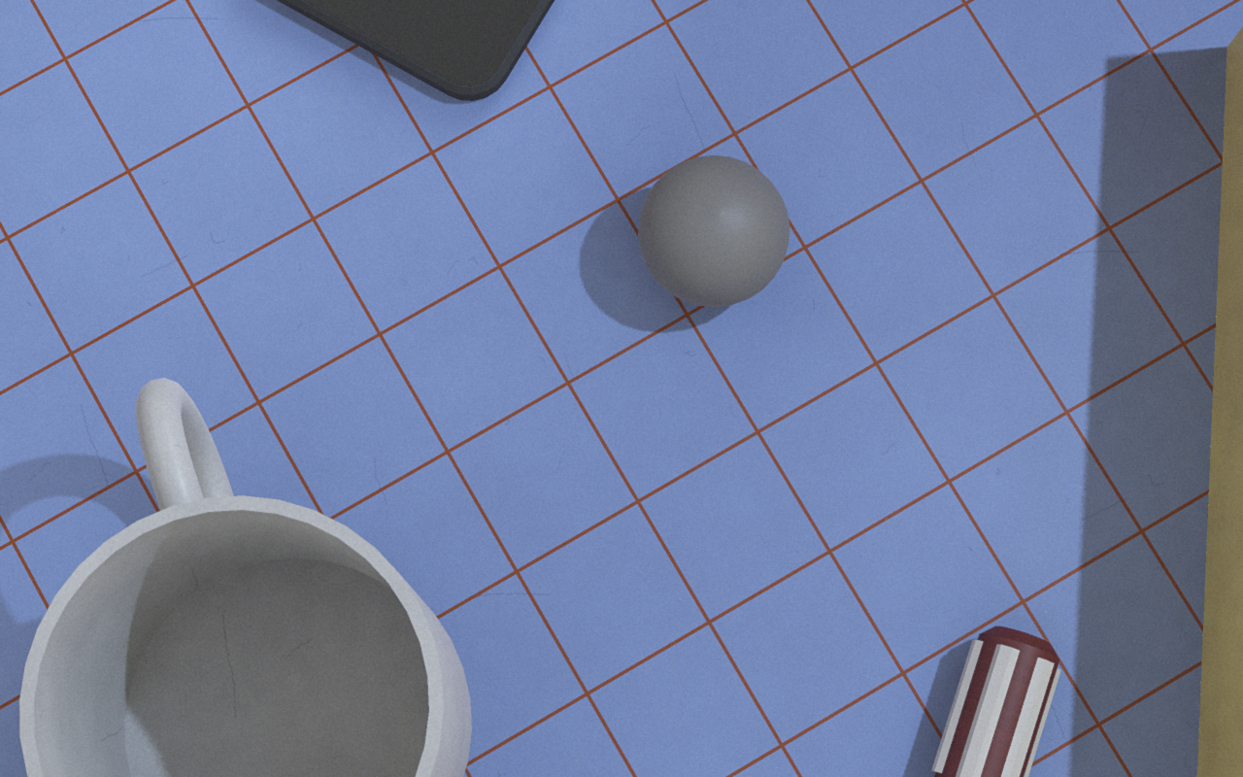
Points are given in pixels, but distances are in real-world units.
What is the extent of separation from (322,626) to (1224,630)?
0.220 meters

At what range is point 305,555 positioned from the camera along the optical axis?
1.870ft

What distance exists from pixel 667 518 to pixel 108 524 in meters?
0.141

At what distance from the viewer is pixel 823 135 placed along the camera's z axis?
604 millimetres

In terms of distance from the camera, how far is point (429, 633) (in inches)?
19.12

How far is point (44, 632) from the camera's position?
1.593 feet

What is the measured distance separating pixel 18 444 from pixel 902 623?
0.746 feet

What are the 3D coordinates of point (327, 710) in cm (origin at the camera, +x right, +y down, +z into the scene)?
(-7.2, 7.9, 57.2)

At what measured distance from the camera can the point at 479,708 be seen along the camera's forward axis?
1.892 feet

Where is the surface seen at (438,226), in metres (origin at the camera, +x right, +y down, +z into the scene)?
(-0.047, -0.042, 0.599)

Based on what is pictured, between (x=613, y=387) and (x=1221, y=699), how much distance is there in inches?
6.59

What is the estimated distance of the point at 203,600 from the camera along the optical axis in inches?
22.73

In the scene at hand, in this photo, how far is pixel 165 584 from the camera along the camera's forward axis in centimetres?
54.7

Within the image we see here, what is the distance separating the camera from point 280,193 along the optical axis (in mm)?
601
